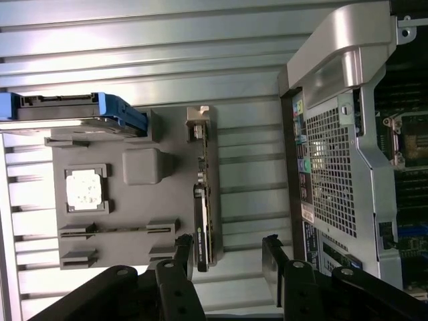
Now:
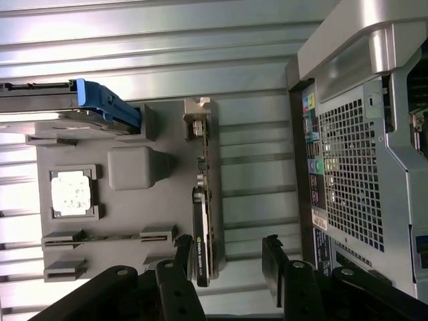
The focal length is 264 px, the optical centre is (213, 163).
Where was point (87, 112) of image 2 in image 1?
[106, 119]
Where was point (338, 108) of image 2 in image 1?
[320, 114]
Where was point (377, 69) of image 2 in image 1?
[348, 84]
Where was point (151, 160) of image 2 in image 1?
[158, 160]
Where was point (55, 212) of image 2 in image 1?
[70, 207]
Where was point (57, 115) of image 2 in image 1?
[80, 122]
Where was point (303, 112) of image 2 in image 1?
[294, 117]
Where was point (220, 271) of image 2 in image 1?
[218, 261]
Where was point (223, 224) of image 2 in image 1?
[221, 218]
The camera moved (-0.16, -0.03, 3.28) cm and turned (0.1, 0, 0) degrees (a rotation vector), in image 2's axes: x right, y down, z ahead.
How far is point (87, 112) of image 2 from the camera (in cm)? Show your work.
In image 1: (106, 119)
Lens distortion: small
Corrected for the turn = (106, 119) rotated by (-0.1, 0, 0) degrees = (106, 119)
Parallax in x = 106 - 87 = 19 px
Pixels from centre = 106 - 213 = -107 px
Depth = (focal length × move right - pixels from centre × move ahead) / parallax = (264 × (-0.16) - (-107) × 3.28) / 19 = (-42.24 - (-350.96)) / 19 = 308.72 / 19 = 16.2 cm
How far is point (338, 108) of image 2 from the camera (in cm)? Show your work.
In image 1: (320, 114)
Lens distortion: small
Corrected for the turn = (320, 114) rotated by (-0.1, 0, 0) degrees = (320, 114)
Parallax in x = 320 - 338 = -18 px
Pixels from centre = 320 - 213 = 107 px
Depth = (focal length × move right - pixels from centre × move ahead) / parallax = (264 × (-0.16) - 107 × 3.28) / (-18) = (-42.24 - 350.96) / (-18) = -393.2 / (-18) = 21.8 cm
